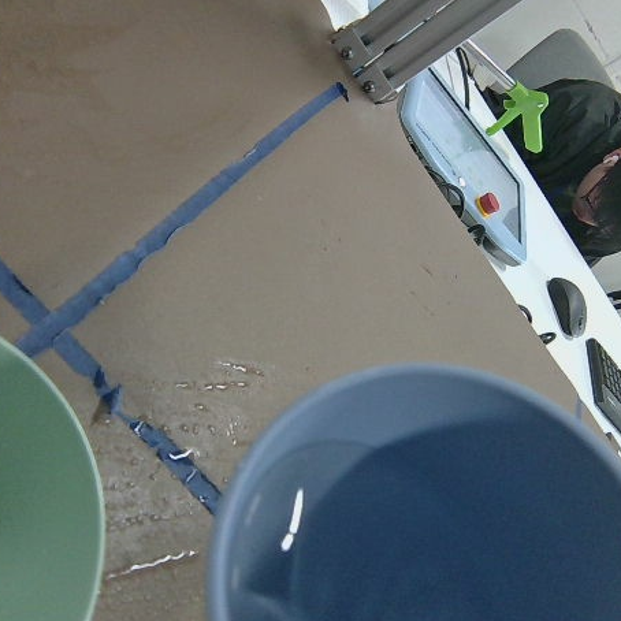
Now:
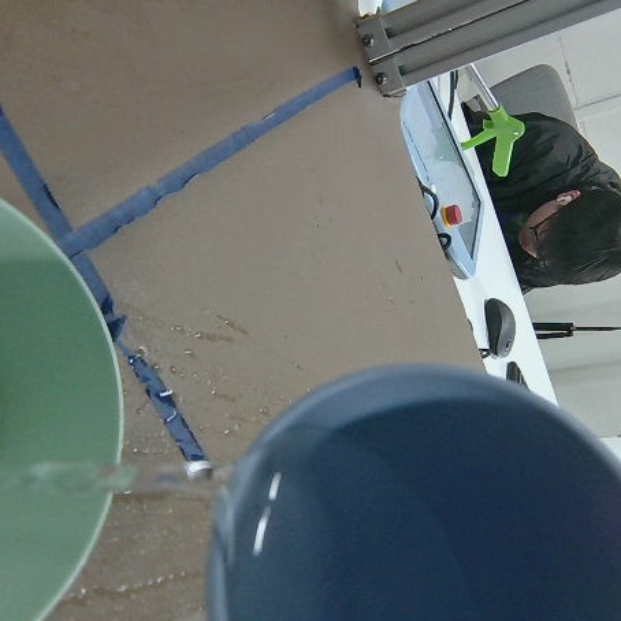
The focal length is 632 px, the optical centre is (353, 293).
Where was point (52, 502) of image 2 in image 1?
[46, 593]
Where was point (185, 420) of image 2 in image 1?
[206, 476]
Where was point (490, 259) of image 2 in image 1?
[543, 238]
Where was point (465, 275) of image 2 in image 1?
[517, 261]
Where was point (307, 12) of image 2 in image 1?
[275, 42]
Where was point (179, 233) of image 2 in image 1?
[169, 290]
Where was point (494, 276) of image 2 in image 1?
[551, 255]
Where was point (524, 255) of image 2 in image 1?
[582, 226]
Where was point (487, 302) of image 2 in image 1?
[549, 284]
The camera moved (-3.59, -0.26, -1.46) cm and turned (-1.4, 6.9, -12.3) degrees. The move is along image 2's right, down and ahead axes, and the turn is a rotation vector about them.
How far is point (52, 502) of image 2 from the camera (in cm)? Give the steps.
Match in image 1: (46, 593)
Lens distortion: small
Without the rotation = (46, 593) rotated by (1.4, -6.9, 12.3) degrees = (-111, 511)
Disparity in x = -111 - 52 = -163 px
Pixels from centre = -111 - 353 = -464 px
Depth = (focal length × move right - pixels from centre × move ahead) / disparity = (632 × (-3.59) - (-464) × (-1.46)) / (-163) = (-2268.88 - 677.44) / (-163) = -2946.32 / (-163) = 18.1 cm
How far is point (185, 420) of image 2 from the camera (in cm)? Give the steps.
Match in image 1: (206, 476)
Lens distortion: small
Without the rotation = (206, 476) rotated by (1.4, -6.9, 12.3) degrees = (89, 421)
Disparity in x = 89 - 185 = -96 px
Pixels from centre = 89 - 353 = -264 px
Depth = (focal length × move right - pixels from centre × move ahead) / disparity = (632 × (-3.59) - (-264) × (-1.46)) / (-96) = (-2268.88 - 385.44) / (-96) = -2654.32 / (-96) = 27.6 cm
